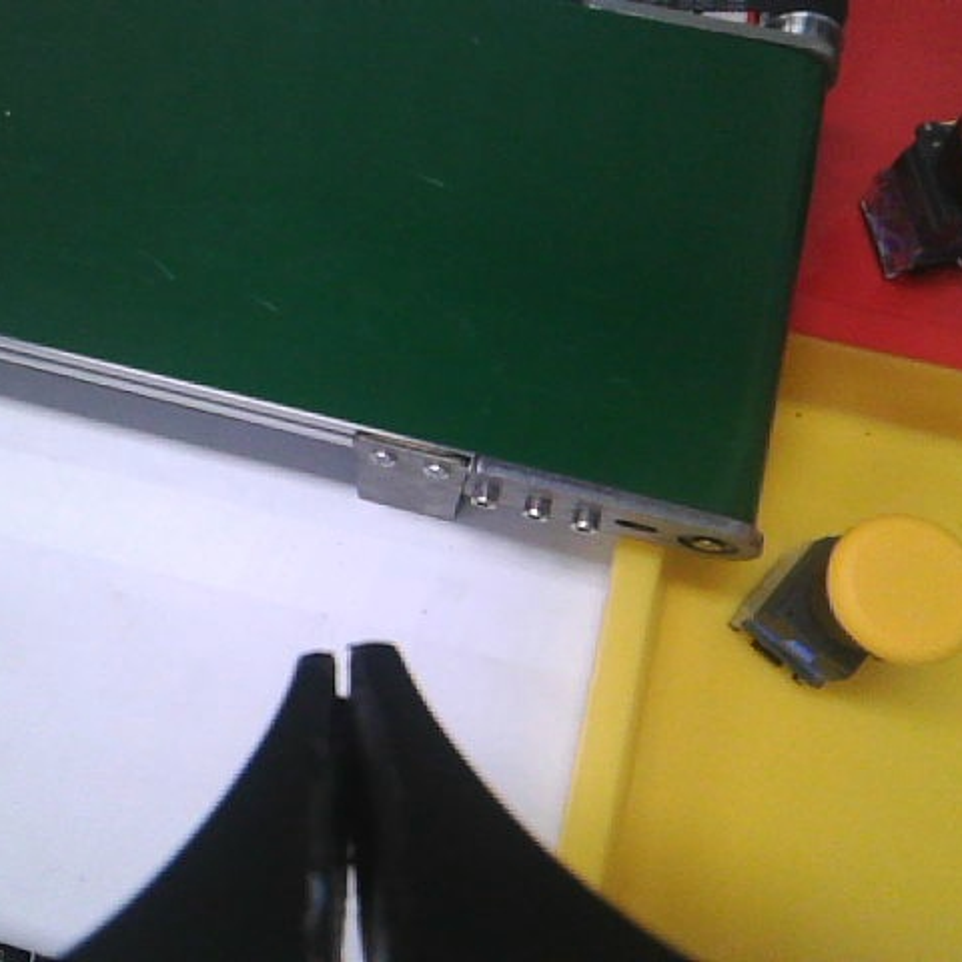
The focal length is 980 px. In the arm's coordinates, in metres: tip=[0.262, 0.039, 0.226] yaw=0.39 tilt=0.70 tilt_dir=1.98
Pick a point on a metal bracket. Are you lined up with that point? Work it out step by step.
Metal bracket: at (411, 475)
Spot straight below the gripper: (376, 778)
Error right in the picture ~ 0.014 m
Error up in the picture ~ 0.083 m
Picture right, in the arm's axes = (cos(yaw), sin(yaw)) = (cos(0.39), sin(0.39)) = (0.925, 0.380)
Picture up, in the arm's axes = (-sin(yaw), cos(yaw)) = (-0.380, 0.925)
Move = error right * picture right + error up * picture up = 0.014 * (0.925, 0.380) + 0.083 * (-0.380, 0.925) = (-0.019, 0.082) m
Target = tip + move = (0.262, 0.039) + (-0.019, 0.082) = (0.243, 0.121) m
Length of the move = sqrt((-0.019)**2 + 0.082**2) = 0.084 m
Lined up (within 0.02 m)? 0.084 >= 0.02, so no
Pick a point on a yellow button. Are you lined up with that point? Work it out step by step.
Yellow button: at (904, 582)
Spot straight below the gripper: (376, 778)
Error right in the picture ~ 0.136 m
Error up in the picture ~ 0.044 m
Picture right, in the arm's axes = (cos(yaw), sin(yaw)) = (cos(0.39), sin(0.39)) = (0.925, 0.380)
Picture up, in the arm's axes = (-sin(yaw), cos(yaw)) = (-0.380, 0.925)
Move = error right * picture right + error up * picture up = 0.136 * (0.925, 0.380) + 0.044 * (-0.380, 0.925) = (0.109, 0.092) m
Target = tip + move = (0.262, 0.039) + (0.109, 0.092) = (0.371, 0.131) m
Length of the move = sqrt(0.109**2 + 0.092**2) = 0.143 m
Lined up (within 0.02 m)? 0.143 >= 0.02, so no
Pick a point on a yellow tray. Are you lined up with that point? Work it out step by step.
Yellow tray: at (762, 816)
Spot straight below the gripper: (376, 778)
Error right in the picture ~ 0.118 m
Error up in the picture ~ -0.013 m
Picture right, in the arm's axes = (cos(yaw), sin(yaw)) = (cos(0.39), sin(0.39)) = (0.925, 0.380)
Picture up, in the arm's axes = (-sin(yaw), cos(yaw)) = (-0.380, 0.925)
Move = error right * picture right + error up * picture up = 0.118 * (0.925, 0.380) + (-0.013) * (-0.380, 0.925) = (0.114, 0.033) m
Target = tip + move = (0.262, 0.039) + (0.114, 0.033) = (0.376, 0.072) m
Length of the move = sqrt(0.114**2 + 0.033**2) = 0.119 m
Lined up (within 0.02 m)? 0.119 >= 0.02, so no
